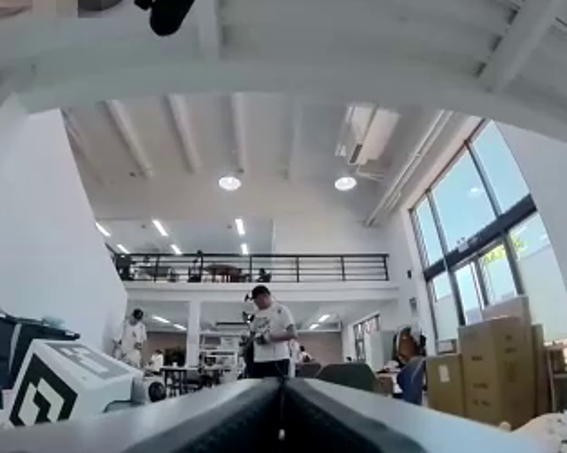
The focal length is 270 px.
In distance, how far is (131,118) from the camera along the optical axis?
18.503 feet

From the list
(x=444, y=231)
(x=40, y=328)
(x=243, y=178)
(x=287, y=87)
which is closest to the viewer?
(x=287, y=87)

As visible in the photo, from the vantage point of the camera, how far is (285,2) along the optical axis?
54.81 inches

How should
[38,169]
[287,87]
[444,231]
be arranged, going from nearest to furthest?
[287,87] < [38,169] < [444,231]

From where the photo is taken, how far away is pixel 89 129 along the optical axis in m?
5.62

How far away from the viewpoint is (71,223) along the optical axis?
3.13 metres

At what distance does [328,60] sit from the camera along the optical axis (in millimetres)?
1598

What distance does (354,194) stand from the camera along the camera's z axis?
7.74 m

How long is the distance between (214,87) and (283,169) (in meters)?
5.64

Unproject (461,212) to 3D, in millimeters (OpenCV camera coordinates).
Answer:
(3570, -308, 4967)

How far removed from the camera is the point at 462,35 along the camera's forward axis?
58.91 inches

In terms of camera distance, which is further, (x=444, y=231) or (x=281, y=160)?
(x=281, y=160)

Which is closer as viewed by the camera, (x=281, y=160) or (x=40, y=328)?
(x=40, y=328)

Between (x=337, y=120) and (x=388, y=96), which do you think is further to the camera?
(x=337, y=120)

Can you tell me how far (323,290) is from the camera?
267.77 inches

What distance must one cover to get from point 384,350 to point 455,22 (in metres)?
6.63

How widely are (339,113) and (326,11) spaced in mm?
4331

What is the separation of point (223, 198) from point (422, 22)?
6.47 meters

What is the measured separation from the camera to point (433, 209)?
5.80 meters

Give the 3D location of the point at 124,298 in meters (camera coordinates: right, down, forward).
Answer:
(-2.965, 1.304, 4.542)

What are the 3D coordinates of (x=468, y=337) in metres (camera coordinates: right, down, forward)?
(2.008, 1.183, 2.496)

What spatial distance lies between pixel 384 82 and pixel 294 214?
591.2 centimetres

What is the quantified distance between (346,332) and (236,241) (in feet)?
13.31
